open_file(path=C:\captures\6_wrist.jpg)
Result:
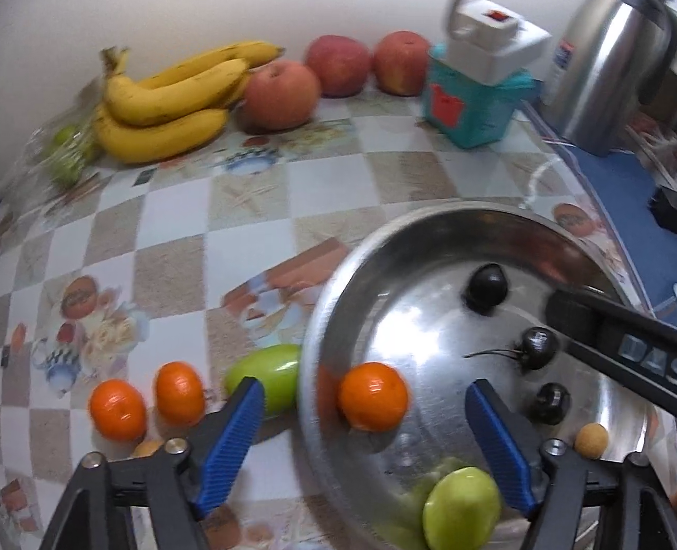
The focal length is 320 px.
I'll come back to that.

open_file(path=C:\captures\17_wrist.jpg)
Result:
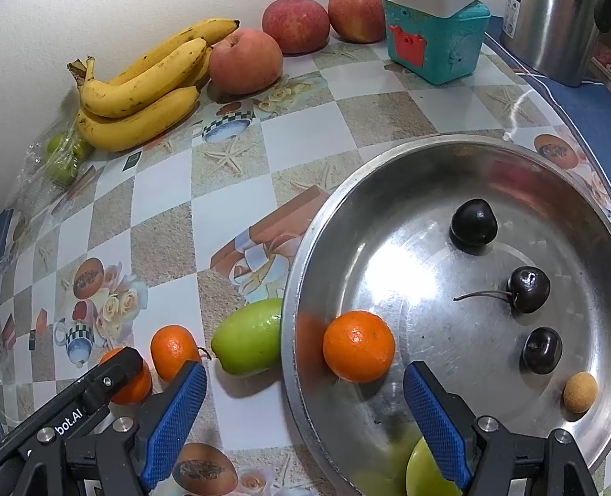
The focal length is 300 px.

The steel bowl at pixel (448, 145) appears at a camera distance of 15.9 centimetres.
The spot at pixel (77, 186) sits 29.0 centimetres from the camera.
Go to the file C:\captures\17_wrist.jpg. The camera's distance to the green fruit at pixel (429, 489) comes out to 9.0 centimetres.
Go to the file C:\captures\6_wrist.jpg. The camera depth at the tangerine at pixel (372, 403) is 14.5 centimetres.
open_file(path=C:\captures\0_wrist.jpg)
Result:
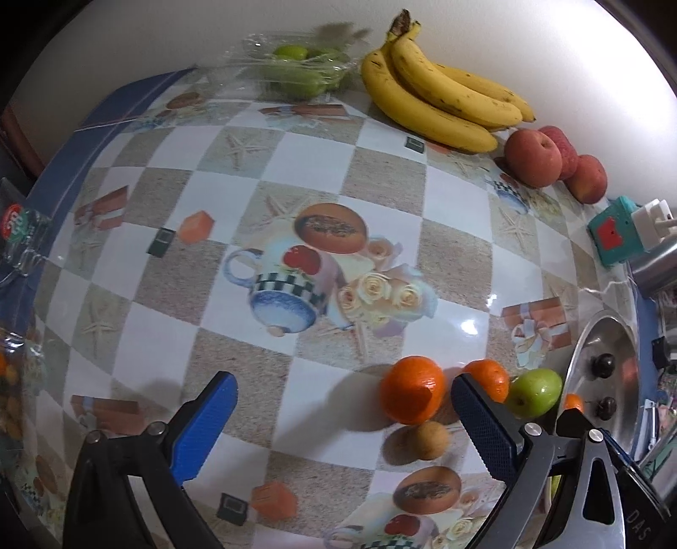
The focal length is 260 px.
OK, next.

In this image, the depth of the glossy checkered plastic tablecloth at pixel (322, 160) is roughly 19.7 centimetres.
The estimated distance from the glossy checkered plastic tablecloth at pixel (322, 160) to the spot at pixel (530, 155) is 22.2 centimetres.
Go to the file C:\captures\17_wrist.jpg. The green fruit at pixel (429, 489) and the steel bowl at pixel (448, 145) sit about 18.8 centimetres from each other.
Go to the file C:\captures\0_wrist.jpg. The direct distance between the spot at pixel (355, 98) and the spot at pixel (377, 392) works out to 30.6 centimetres.
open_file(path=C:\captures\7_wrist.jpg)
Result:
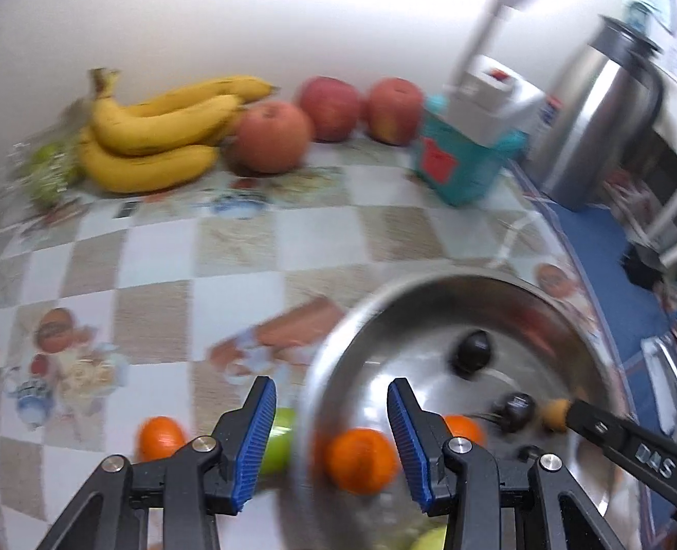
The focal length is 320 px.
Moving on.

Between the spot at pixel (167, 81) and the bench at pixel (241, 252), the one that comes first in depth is the bench at pixel (241, 252).
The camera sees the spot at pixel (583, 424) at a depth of 12.7 centimetres.
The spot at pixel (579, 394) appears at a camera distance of 17.8 centimetres.
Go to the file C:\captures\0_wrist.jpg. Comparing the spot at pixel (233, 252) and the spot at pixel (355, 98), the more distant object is the spot at pixel (355, 98).
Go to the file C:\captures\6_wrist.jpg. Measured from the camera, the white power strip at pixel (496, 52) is 16.7 centimetres away.
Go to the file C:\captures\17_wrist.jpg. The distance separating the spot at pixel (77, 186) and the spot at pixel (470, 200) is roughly 42.2 centimetres.
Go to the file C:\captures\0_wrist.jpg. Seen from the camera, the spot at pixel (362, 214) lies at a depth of 18.6 centimetres.
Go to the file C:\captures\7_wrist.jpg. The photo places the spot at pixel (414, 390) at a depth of 18.7 centimetres.
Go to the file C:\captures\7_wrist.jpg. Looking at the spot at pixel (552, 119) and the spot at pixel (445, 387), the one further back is the spot at pixel (552, 119).
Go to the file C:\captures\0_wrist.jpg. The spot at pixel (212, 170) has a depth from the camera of 18.5 centimetres.
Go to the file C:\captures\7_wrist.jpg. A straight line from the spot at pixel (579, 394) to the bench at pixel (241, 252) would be 28.5 centimetres long.
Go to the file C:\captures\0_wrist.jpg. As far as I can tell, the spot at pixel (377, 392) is 15.3 centimetres from the camera.
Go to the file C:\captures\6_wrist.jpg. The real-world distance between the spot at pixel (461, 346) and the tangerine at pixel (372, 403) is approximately 7.5 centimetres.
